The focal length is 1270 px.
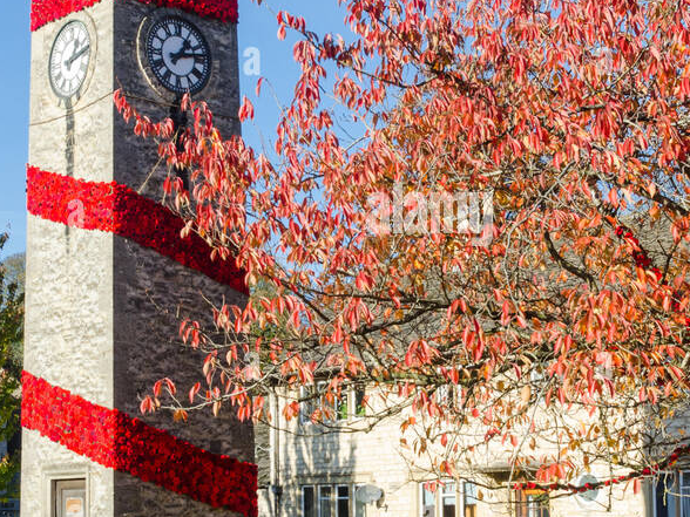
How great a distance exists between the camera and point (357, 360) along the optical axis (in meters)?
13.0

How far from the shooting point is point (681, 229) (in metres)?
12.7

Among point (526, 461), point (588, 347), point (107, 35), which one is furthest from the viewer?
point (526, 461)

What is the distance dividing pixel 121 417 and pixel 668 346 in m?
8.70

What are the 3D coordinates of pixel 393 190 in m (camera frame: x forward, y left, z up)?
(13.70, -0.53, 0.73)

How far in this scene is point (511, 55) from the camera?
13.6 meters

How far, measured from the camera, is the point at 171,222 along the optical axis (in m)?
19.1

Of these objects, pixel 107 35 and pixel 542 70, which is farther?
pixel 107 35

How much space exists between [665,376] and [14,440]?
144 ft

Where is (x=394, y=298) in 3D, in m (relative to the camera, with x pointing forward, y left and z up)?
(13.55, -0.54, -0.43)

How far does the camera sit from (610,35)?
42.8 feet

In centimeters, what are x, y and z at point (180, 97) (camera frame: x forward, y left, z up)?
(1944, 248, 243)

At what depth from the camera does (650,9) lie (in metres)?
13.5

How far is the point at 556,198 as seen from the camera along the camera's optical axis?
1263cm

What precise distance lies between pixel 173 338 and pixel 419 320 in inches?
168

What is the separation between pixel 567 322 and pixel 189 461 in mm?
7912

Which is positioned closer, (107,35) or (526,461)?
(107,35)

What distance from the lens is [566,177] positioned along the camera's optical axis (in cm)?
1248

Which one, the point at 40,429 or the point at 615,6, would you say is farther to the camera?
the point at 40,429

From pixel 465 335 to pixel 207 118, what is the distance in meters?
8.19

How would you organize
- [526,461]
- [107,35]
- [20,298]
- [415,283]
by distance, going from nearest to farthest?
[415,283] < [107,35] < [526,461] < [20,298]

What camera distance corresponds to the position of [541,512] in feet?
104

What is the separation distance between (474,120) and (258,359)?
5149 millimetres
